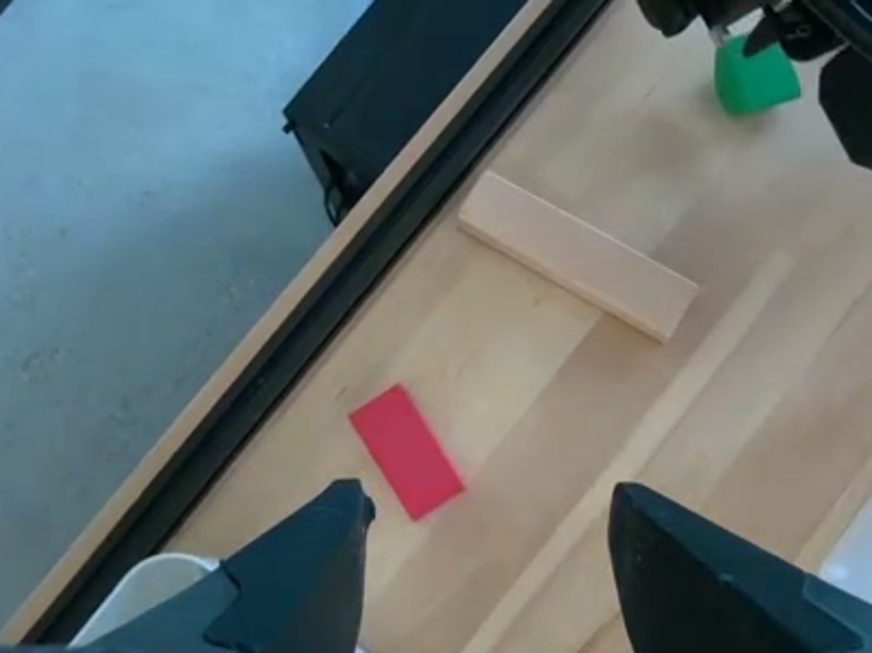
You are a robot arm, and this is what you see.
Query: Which is the shorter reach from the fingertips, the green block at x=753, y=79 or the red block at x=387, y=421?
Result: That's the red block.
